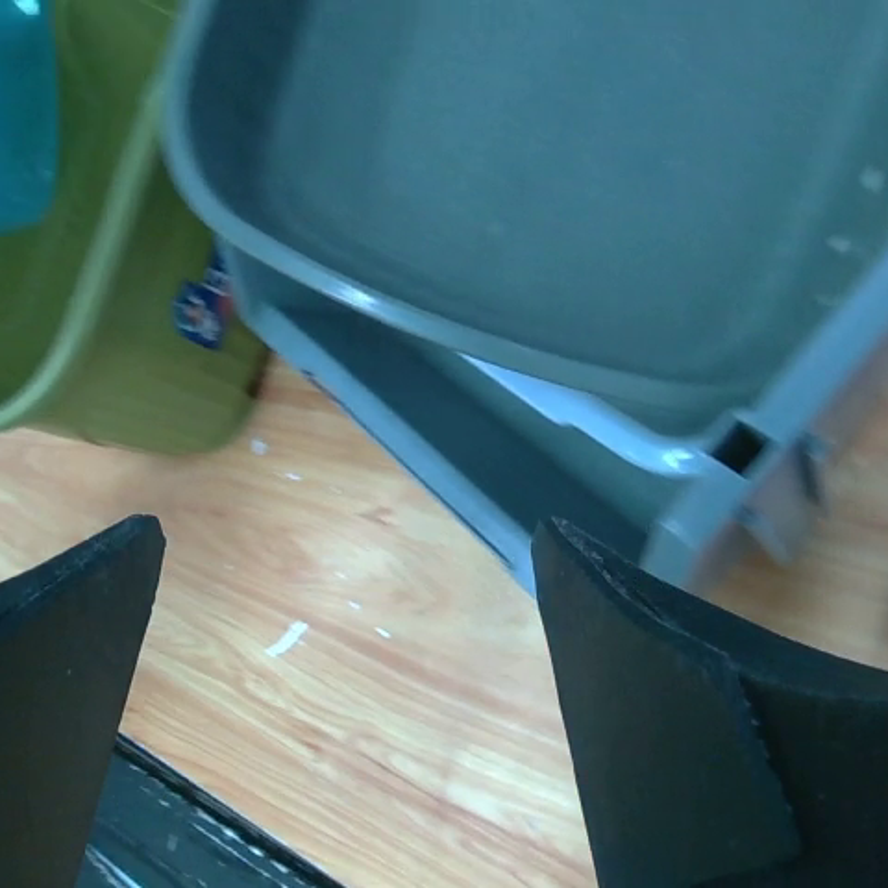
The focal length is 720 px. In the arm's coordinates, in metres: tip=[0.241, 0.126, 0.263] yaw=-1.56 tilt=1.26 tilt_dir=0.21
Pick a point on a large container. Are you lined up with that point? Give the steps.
Large container: pixel (111, 369)
Going straight down, the gripper lands at: (631, 623)
Offset right in the image ≈ -0.239 m
Offset up in the image ≈ 0.140 m
Image right, in the arm's axes = (cos(yaw), sin(yaw)) = (cos(-1.56), sin(-1.56)) = (0.011, -1.000)
Image up, in the arm's axes = (-sin(yaw), cos(yaw)) = (1.000, 0.011)
Move = offset right · image right + offset up · image up = -0.239 · (0.011, -1.000) + 0.140 · (1.000, 0.011) = (0.137, 0.241) m
Goal = tip + move = (0.241, 0.126) + (0.137, 0.241) = (0.378, 0.367) m
Distance to move = √(0.137² + 0.241²) = 0.277 m
Lined up (within 0.02 m)? 0.277 ≥ 0.02, so no
